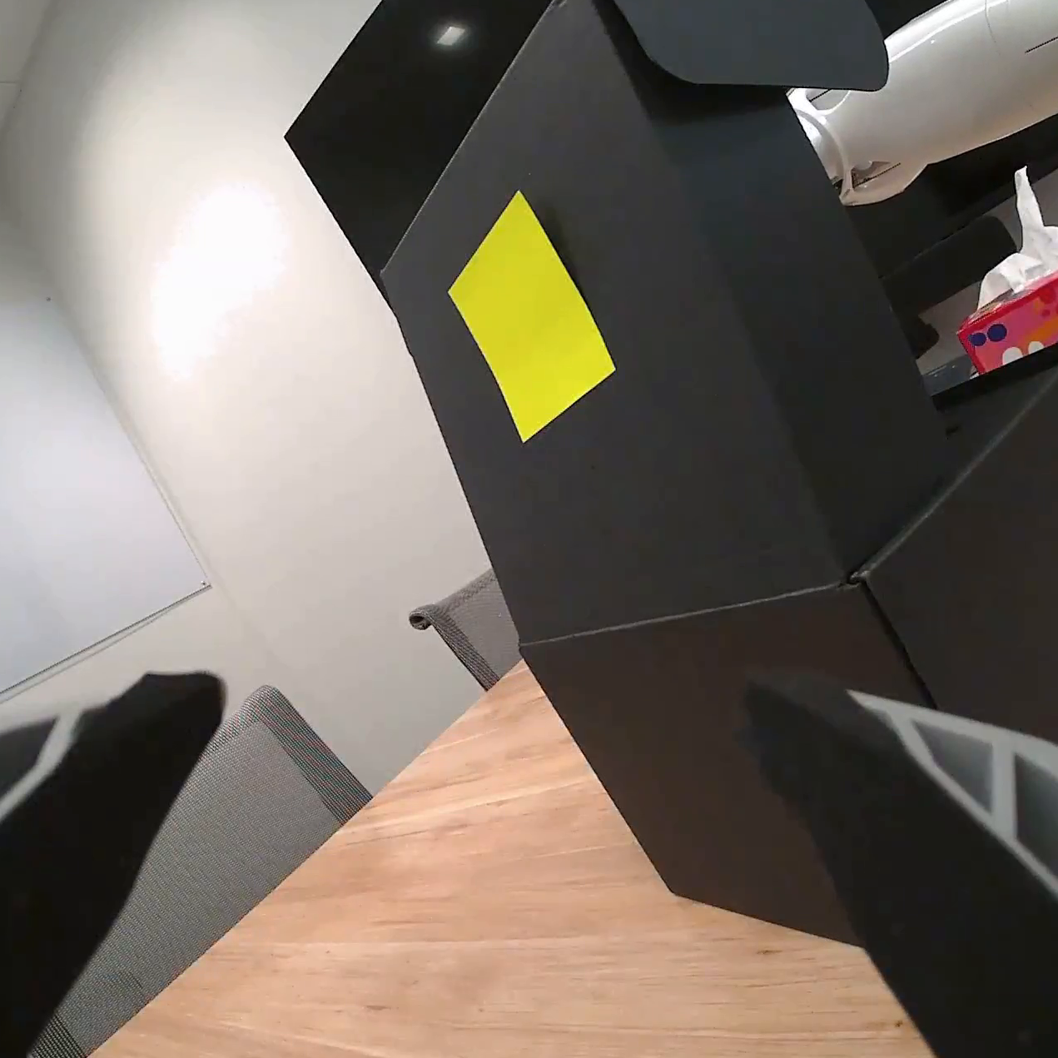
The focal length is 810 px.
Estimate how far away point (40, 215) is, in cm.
269.4
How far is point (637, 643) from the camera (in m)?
0.32
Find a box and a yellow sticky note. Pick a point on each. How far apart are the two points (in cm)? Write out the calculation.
Box: at (747, 489), depth ≈ 25.5 cm
Yellow sticky note: at (518, 299), depth ≈ 32.4 cm
Offset in the image plane ≈ 10.2 cm
Depth offset = 32.4 - 25.5 = 6.9 cm
Distance = √(offset in the image plane² + depth offset²) = √(10.2² + 6.9²) = 12.3 cm
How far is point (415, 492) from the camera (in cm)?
204.6
